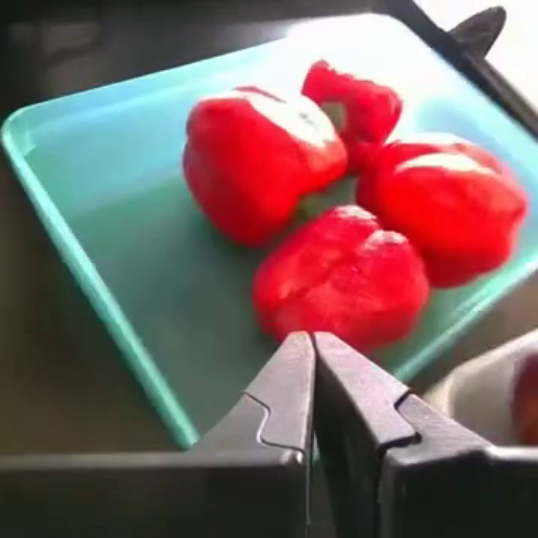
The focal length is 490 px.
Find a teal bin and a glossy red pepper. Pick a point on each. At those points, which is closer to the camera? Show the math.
Teal bin: at (94, 141), depth ~ 29.4 cm
Glossy red pepper: at (265, 151), depth ~ 24.3 cm
Compare the depths: 24.3 < 29.4
Closer: glossy red pepper
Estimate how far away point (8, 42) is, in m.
0.323
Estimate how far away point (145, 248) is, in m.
0.263
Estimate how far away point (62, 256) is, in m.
0.249
